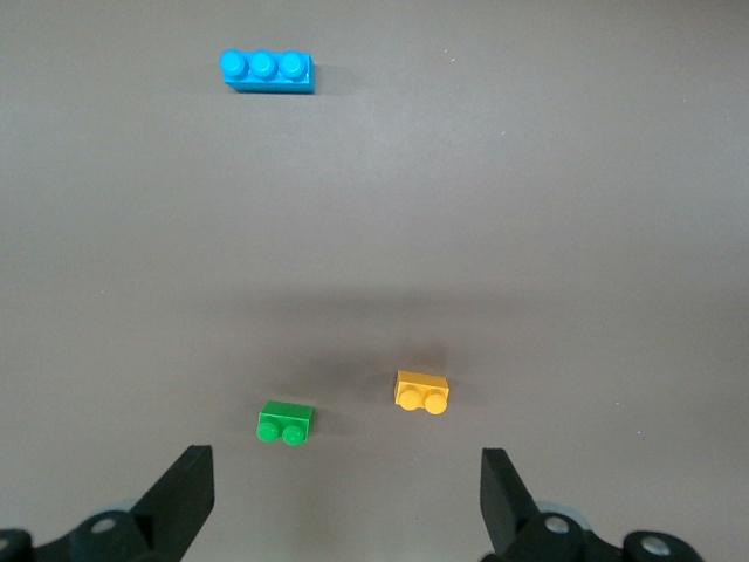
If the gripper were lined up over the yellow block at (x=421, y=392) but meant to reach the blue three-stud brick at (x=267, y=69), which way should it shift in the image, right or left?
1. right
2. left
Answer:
2. left
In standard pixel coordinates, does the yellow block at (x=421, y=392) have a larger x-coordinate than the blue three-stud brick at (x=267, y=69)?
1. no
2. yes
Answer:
2. yes
